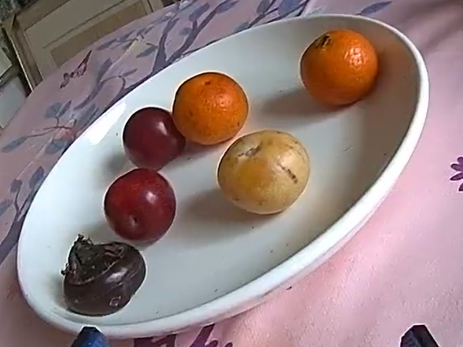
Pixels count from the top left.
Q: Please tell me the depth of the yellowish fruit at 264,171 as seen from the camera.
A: roughly 21.3 centimeters
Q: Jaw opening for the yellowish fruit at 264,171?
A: roughly 4.1 centimeters
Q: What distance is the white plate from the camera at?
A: roughly 23.0 centimeters
